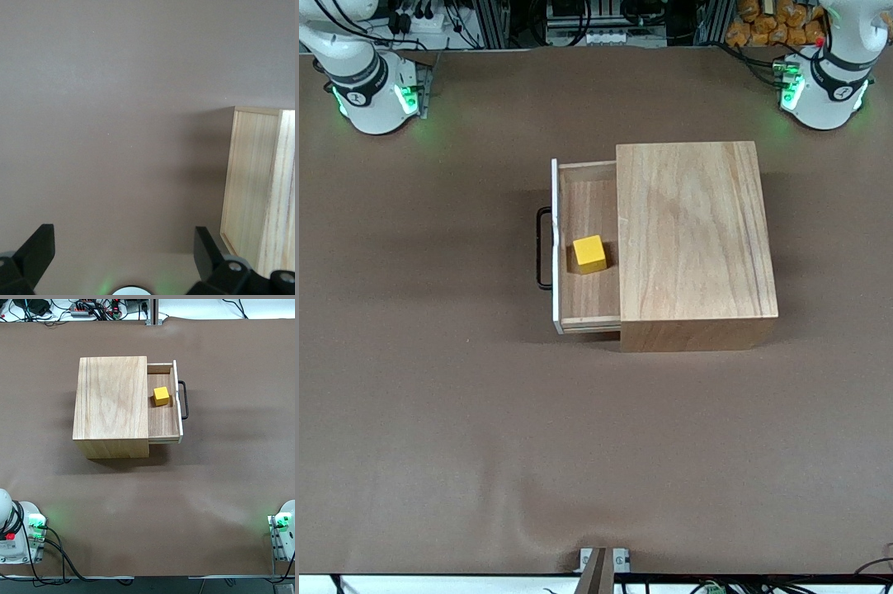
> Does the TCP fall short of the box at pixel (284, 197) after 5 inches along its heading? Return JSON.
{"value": true}
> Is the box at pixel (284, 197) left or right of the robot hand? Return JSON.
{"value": "right"}
